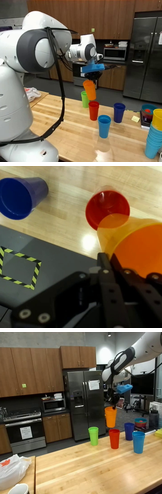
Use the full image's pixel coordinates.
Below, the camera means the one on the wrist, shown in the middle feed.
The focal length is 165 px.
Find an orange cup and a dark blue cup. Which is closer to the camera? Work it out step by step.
Orange cup: at (157, 251), depth ≈ 20.9 cm
Dark blue cup: at (24, 197), depth ≈ 43.8 cm
Compare the depths: 20.9 < 43.8
Answer: orange cup
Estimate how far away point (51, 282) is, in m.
1.928
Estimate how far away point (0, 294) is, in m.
2.169
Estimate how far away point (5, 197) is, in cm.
38.6
